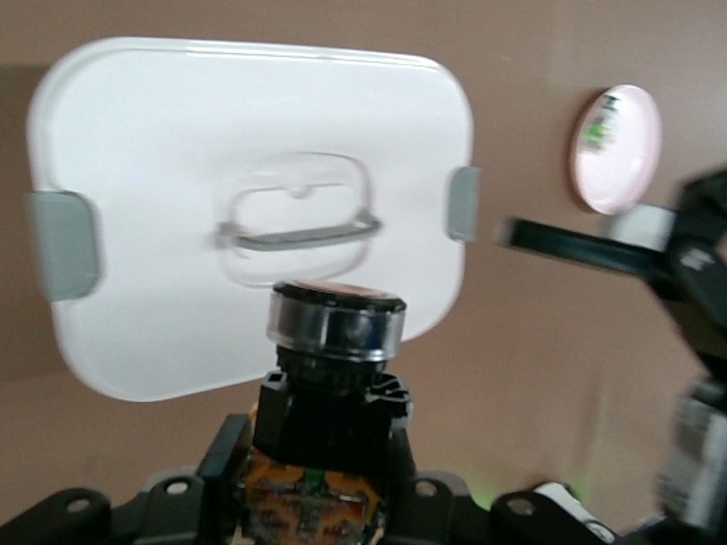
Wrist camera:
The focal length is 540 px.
straight-line distance the point at [50, 109] to the white box at [246, 171]:
5 inches
depth to the orange switch at [330, 339]:
5 inches
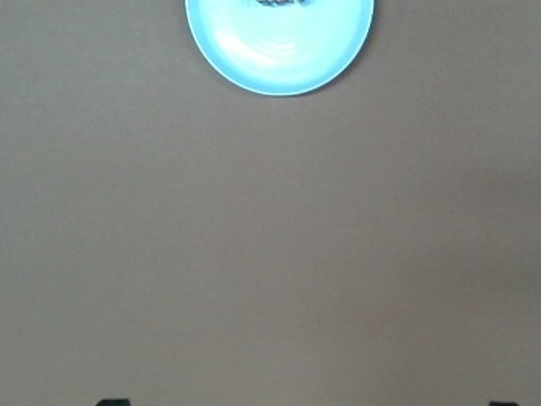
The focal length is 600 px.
straight-line distance the point at [126, 220] to the light blue plate at [297, 45]:
10 inches
depth to the point at [25, 170]:
27 inches
